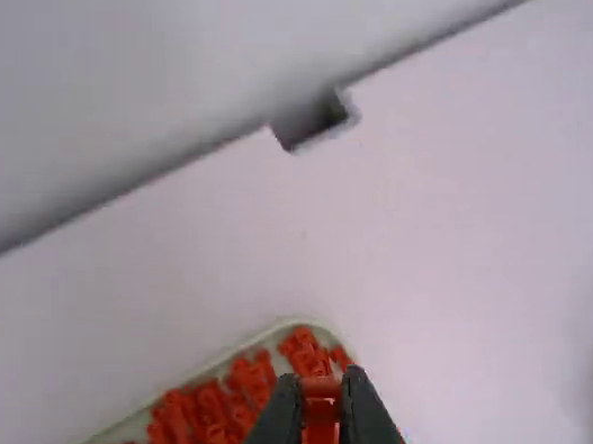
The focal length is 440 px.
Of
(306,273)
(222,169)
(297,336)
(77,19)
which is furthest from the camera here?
(222,169)

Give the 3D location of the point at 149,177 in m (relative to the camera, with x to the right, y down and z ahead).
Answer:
(-0.115, -0.035, 0.350)

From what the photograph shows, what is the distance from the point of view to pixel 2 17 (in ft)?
0.637

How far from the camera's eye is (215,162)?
1.074 ft

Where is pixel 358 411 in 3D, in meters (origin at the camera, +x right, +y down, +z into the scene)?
(0.010, 0.032, 0.071)

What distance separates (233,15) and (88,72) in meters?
0.086

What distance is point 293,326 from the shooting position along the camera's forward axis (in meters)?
0.281

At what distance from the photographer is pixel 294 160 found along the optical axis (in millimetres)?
330

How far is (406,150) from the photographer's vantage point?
334mm

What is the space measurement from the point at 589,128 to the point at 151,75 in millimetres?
333

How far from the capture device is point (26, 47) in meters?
0.210

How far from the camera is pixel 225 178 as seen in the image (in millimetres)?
324

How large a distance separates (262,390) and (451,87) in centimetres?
27.3

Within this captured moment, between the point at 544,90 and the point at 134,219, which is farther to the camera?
the point at 544,90

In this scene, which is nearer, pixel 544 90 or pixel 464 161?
pixel 464 161

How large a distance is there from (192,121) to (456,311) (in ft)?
0.754

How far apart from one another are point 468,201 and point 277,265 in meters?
0.150

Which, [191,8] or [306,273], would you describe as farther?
[306,273]

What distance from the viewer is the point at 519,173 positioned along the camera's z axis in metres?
0.331

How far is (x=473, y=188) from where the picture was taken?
0.326 meters

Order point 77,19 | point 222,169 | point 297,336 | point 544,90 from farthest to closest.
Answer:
point 544,90 > point 222,169 > point 297,336 > point 77,19

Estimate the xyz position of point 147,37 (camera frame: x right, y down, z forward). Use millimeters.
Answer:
(-79, -98, 240)

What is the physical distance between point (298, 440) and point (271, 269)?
0.227 metres
